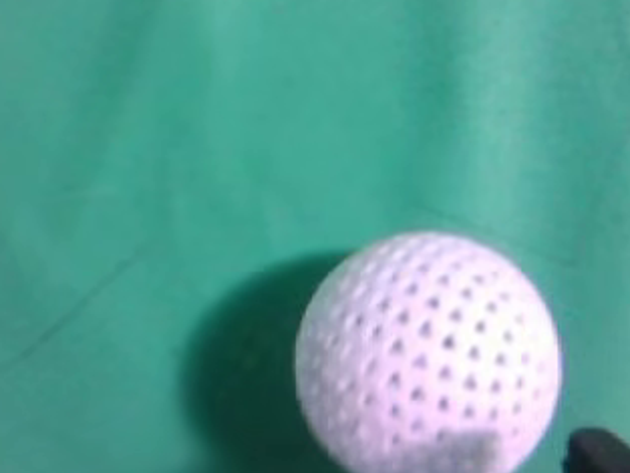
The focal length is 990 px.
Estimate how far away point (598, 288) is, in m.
0.176
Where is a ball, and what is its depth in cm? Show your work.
Location: (427, 361)
Endpoints: (294, 363), (560, 363)
Apparent span = 560 - 294 = 266 px
Real span ≈ 4.1 cm
Distance = focal length × real span / apparent span = 990 × 4.1 / 266 = 15.3 cm
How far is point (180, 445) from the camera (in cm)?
18.7
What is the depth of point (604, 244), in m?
0.176
